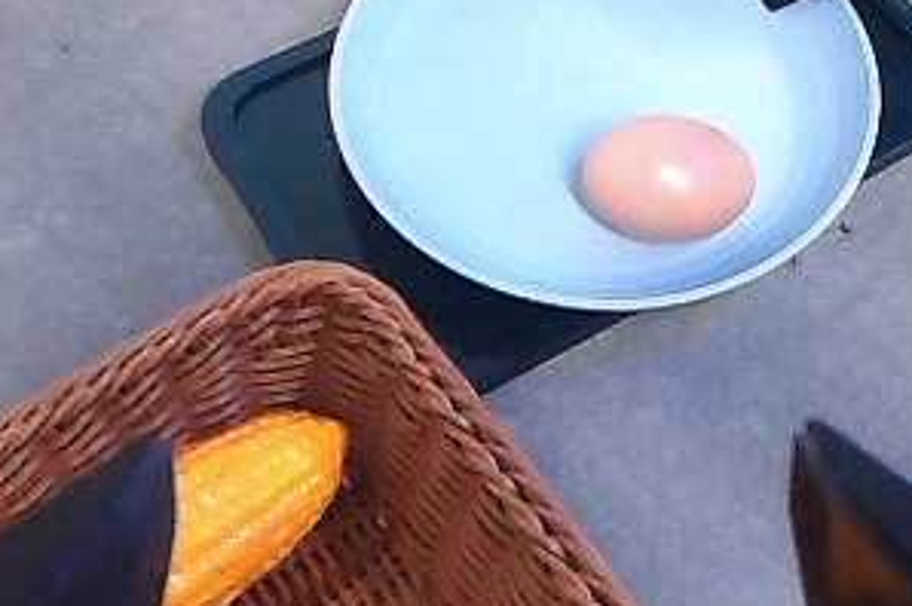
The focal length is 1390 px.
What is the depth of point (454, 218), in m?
0.506
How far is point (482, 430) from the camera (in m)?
0.400
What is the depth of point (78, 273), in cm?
50.4
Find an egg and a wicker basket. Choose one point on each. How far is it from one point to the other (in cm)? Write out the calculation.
Egg: at (668, 179), depth ~ 48.7 cm
Wicker basket: at (497, 531), depth ~ 39.3 cm
Difference across the image ~ 11.3 cm
Depth difference = 48.7 - 39.3 = 9.4 cm
Straight-line distance = sqrt(difference across the image**2 + depth difference**2) = sqrt(11.3**2 + 9.4**2) = 14.7 cm
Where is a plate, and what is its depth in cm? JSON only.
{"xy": [497, 53], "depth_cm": 55.8}
